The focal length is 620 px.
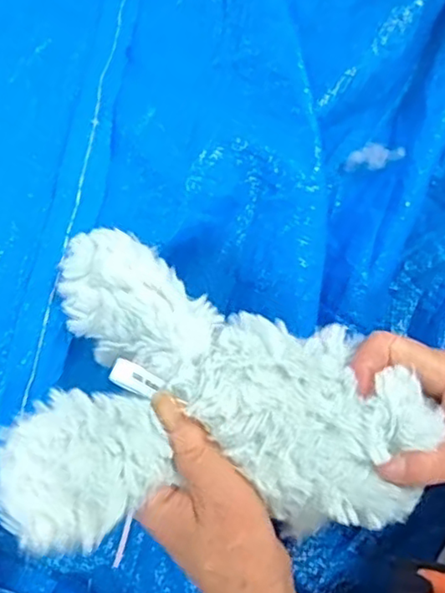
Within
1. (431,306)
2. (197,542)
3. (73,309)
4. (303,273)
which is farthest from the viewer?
(431,306)

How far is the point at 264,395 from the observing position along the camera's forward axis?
280 millimetres

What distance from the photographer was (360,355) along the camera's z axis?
12.46 inches

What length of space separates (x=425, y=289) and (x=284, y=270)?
0.580 ft

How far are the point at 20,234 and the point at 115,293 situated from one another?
0.280ft

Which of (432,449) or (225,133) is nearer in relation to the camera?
(432,449)

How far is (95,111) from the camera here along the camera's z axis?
381 mm

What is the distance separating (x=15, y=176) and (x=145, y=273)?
0.403 ft

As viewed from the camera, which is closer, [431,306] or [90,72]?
[90,72]

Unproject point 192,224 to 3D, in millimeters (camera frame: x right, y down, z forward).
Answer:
(-17, -42, 361)

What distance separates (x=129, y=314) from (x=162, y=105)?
148 mm

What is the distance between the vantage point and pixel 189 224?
0.360 meters

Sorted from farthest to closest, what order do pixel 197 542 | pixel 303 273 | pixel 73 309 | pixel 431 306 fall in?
1. pixel 431 306
2. pixel 303 273
3. pixel 73 309
4. pixel 197 542

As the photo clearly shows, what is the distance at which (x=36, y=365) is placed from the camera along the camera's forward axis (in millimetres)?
327

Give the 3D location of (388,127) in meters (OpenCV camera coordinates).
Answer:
(0.113, -0.115, 0.425)

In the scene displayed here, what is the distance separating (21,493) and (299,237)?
0.694ft

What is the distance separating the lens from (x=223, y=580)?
0.280 m

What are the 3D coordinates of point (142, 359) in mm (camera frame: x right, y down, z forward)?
(-39, 30, 297)

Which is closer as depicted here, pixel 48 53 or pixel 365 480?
pixel 365 480

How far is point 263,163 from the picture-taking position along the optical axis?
36.5cm

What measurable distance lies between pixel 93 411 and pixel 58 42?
26.3cm

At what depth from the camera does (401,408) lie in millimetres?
299

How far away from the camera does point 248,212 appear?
375 mm
